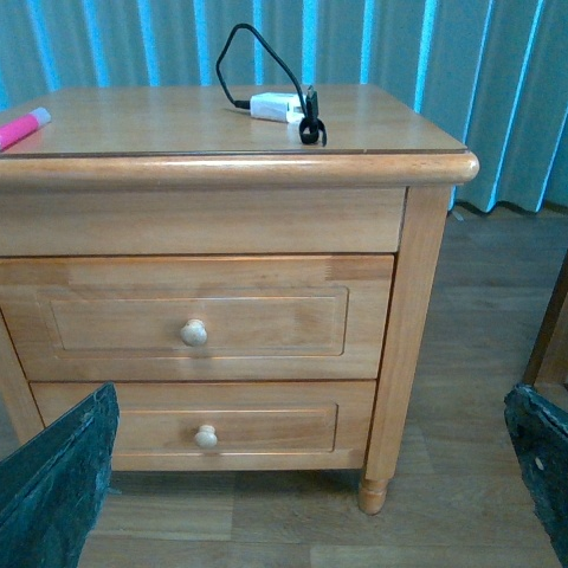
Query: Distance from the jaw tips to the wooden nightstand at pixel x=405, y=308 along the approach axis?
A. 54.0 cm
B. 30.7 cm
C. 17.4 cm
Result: B
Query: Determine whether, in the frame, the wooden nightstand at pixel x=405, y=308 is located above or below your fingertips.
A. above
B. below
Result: A
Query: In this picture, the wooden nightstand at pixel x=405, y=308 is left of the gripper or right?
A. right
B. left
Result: A
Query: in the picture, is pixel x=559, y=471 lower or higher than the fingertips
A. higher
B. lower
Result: B
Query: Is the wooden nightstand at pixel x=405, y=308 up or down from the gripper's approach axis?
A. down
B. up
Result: A
